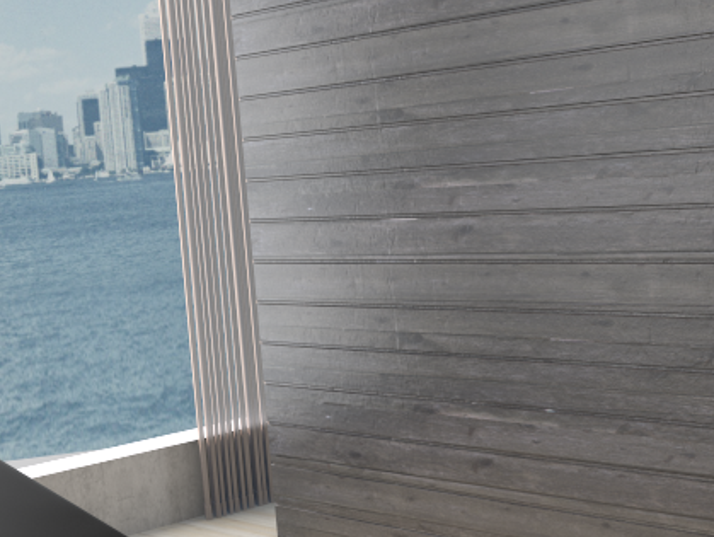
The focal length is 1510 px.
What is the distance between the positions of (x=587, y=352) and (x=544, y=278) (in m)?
0.22

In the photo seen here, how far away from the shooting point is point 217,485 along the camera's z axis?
5.18m

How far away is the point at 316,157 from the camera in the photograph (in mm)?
4408

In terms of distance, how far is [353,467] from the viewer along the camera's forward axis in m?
4.44

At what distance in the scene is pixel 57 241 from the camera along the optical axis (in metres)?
33.3

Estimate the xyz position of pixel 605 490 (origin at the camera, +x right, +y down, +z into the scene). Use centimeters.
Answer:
(61, 54, 371)

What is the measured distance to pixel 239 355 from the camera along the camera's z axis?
5.23 meters

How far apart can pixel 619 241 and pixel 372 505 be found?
1251 millimetres

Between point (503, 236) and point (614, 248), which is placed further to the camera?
point (503, 236)

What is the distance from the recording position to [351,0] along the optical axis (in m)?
4.21

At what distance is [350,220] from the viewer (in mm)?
4326

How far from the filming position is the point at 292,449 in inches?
183

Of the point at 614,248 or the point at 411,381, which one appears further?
the point at 411,381

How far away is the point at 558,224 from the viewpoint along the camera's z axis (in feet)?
12.2

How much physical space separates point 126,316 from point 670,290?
3072 cm

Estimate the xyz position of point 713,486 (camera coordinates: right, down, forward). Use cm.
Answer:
(81, 50, 346)

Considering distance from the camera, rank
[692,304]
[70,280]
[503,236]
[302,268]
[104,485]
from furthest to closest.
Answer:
[70,280] > [104,485] > [302,268] > [503,236] > [692,304]

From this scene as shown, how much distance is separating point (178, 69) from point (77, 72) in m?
28.8

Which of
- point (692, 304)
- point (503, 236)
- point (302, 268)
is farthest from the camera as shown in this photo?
point (302, 268)

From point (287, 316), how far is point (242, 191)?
0.79 metres

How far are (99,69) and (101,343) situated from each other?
6.04 m

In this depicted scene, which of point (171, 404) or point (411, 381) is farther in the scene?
point (171, 404)

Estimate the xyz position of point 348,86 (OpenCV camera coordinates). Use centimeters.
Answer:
(-2, -52, 427)
